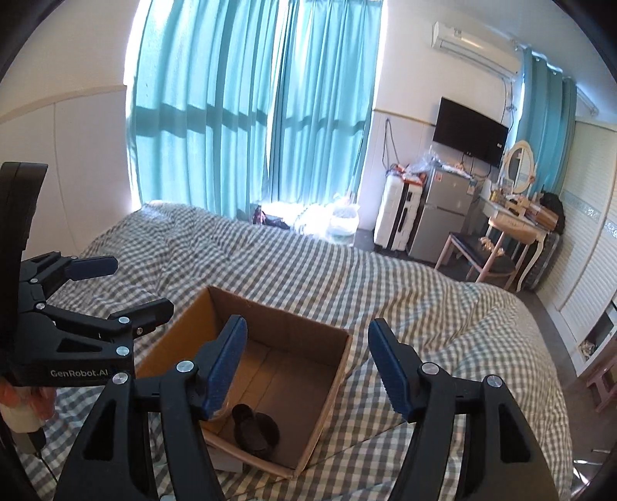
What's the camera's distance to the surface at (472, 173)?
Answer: approximately 172.4 cm
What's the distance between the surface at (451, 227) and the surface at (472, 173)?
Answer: approximately 64.1 cm
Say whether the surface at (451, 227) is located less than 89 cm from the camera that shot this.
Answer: no
